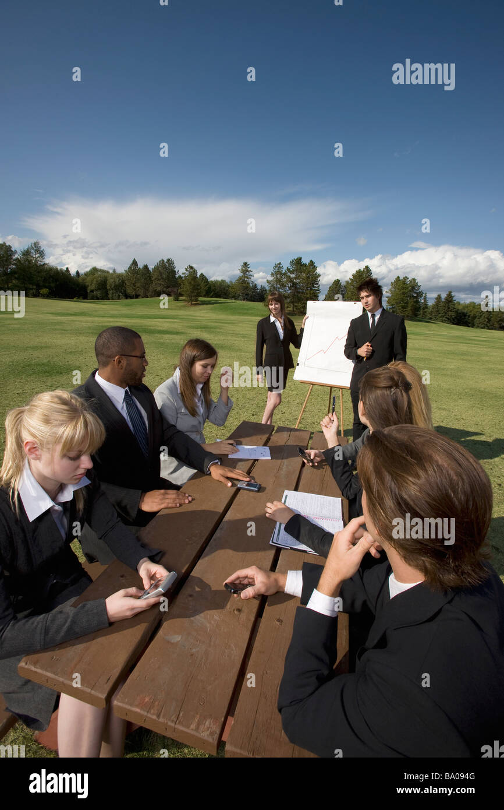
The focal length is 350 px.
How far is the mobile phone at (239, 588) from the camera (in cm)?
168.8
